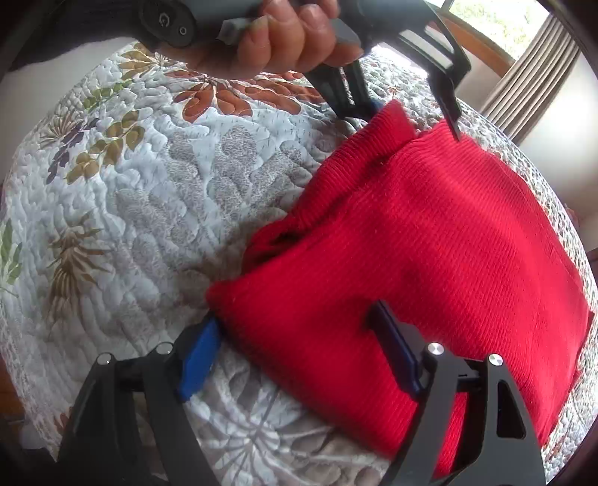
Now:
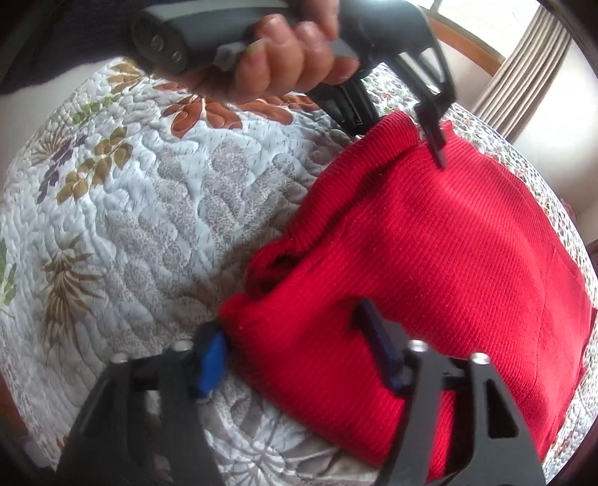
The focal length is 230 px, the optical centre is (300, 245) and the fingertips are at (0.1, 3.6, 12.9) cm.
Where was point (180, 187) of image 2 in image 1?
[191, 168]
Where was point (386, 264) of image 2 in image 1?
[387, 246]
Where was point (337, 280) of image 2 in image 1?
[339, 258]
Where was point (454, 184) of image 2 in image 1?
[455, 176]
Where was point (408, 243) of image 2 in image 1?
[408, 228]
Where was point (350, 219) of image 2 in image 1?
[352, 202]
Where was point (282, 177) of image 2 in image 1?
[289, 161]
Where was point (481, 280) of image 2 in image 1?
[477, 269]
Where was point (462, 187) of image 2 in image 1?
[462, 180]
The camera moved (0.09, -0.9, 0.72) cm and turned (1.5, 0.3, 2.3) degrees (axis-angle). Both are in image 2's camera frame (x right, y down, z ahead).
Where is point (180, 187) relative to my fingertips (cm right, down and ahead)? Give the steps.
Same point in image 1: (191, 168)
Lens distortion: too large to triangulate
Depth by eye ≈ 14.4 cm
Right of the camera ≈ -8.5 cm
Down from the camera ≈ -4.1 cm
Offset = (right, down, depth) − fingertips = (-8.5, -4.1, 14.4) − (0.1, 3.6, 12.9) = (-8.6, -7.7, 1.5) cm
Is that point where the fingertips would close? no
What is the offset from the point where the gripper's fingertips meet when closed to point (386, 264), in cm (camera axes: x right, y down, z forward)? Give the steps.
Same point in image 1: (387, 246)
Lens distortion: too large to triangulate
Depth by eye ≈ 11.7 cm
Right of the camera ≈ 4.6 cm
Down from the camera ≈ 1.1 cm
Offset = (right, down, depth) − fingertips = (4.6, 1.1, 11.7) − (0.1, 3.6, 12.9) = (4.5, -2.5, -1.2) cm
Is that point where the fingertips would close? no
